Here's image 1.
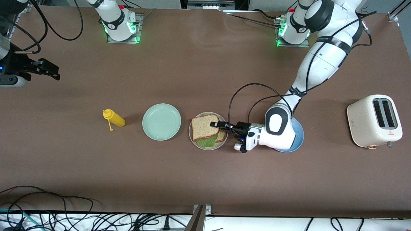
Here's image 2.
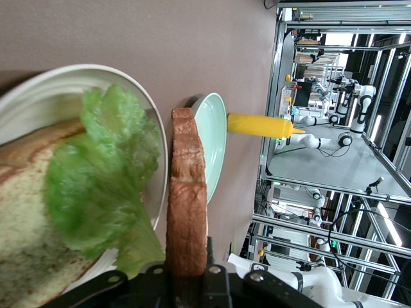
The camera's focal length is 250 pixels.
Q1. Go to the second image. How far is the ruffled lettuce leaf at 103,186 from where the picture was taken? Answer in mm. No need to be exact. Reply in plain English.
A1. The estimated depth of the ruffled lettuce leaf at 103,186 from the camera is 174 millimeters.

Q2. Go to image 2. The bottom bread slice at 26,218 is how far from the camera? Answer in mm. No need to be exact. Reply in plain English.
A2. The distance between the lens and the bottom bread slice at 26,218 is 147 millimeters.

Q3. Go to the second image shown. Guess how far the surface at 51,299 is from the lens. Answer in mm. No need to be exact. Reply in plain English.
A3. The distance from the camera to the surface at 51,299 comes out to 171 millimeters.

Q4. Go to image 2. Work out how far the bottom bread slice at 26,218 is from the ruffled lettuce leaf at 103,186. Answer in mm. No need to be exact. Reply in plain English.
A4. A straight line from the bottom bread slice at 26,218 to the ruffled lettuce leaf at 103,186 would be 47 millimeters long.

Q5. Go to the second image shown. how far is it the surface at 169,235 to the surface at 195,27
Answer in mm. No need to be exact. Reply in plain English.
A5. Measured in 3D, the distance from the surface at 169,235 to the surface at 195,27 is 348 millimeters.

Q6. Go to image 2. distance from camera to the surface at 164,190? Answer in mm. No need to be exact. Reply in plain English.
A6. The estimated depth of the surface at 164,190 from the camera is 305 millimeters.

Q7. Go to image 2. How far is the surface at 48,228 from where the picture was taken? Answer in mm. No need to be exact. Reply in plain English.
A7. The surface at 48,228 sits 161 millimeters from the camera.

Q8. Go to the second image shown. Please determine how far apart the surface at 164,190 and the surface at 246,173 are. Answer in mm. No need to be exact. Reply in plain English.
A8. The straight-line distance between the surface at 164,190 and the surface at 246,173 is 817 millimeters.

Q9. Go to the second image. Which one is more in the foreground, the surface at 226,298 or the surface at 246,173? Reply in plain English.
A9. Of the surface at 226,298 and the surface at 246,173, nearest the camera position is the surface at 226,298.

